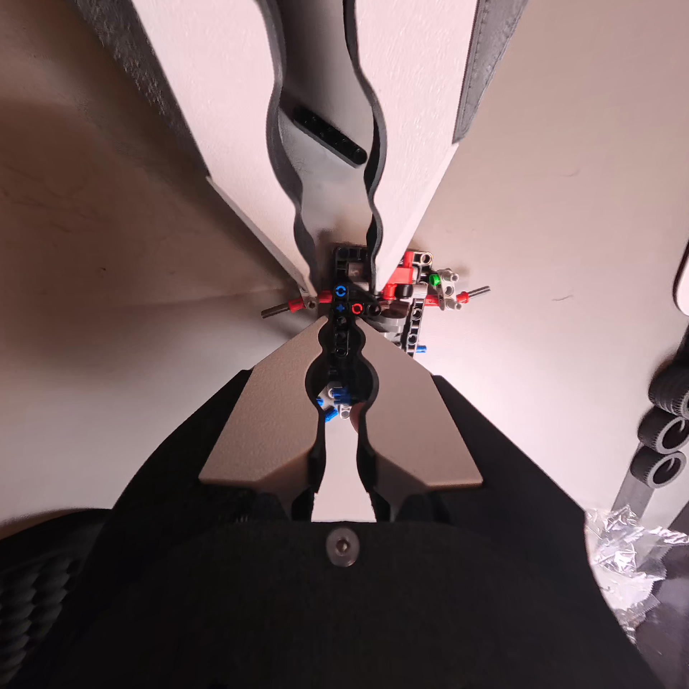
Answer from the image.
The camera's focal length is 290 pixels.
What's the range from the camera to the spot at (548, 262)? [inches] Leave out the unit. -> 7.5
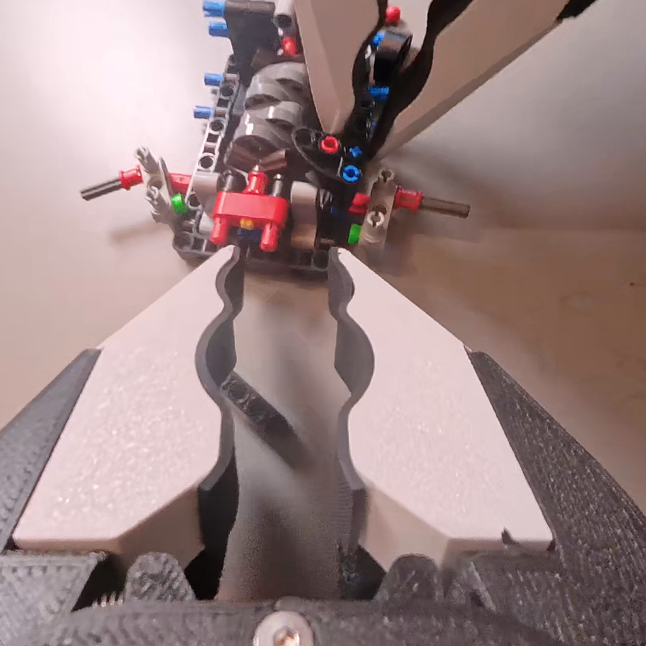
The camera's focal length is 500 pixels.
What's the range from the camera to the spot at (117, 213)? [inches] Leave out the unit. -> 7.2
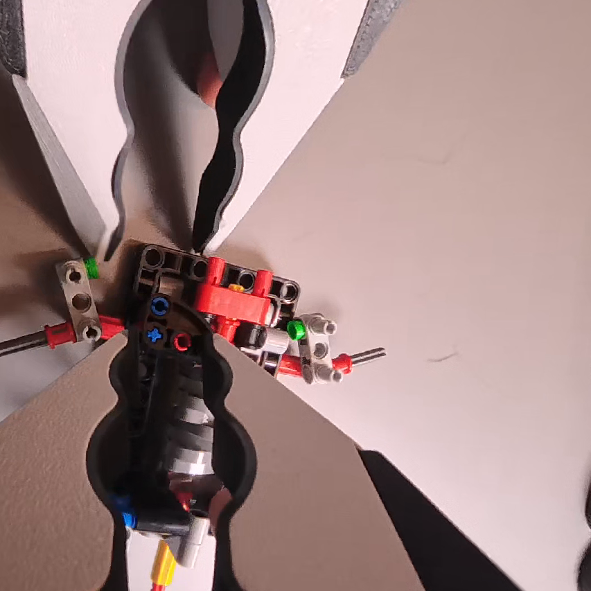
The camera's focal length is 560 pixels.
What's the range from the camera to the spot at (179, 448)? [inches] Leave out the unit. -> 5.9
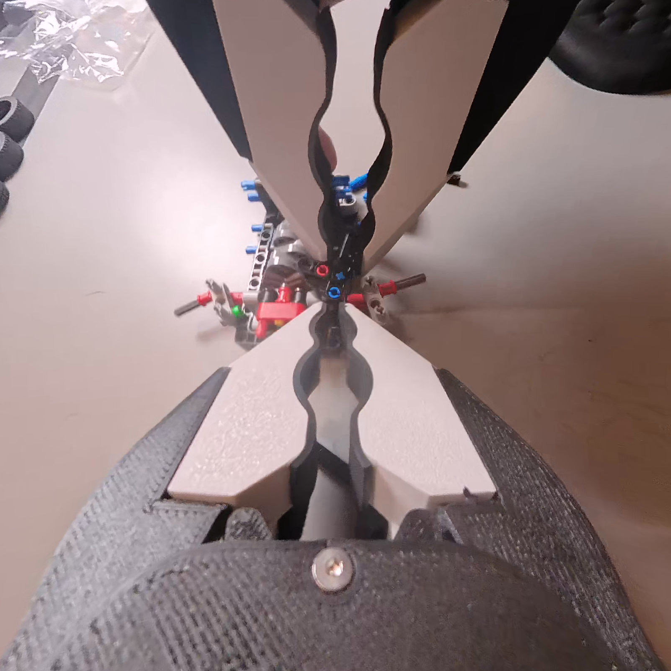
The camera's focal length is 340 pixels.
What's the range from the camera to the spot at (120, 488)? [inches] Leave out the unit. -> 2.5
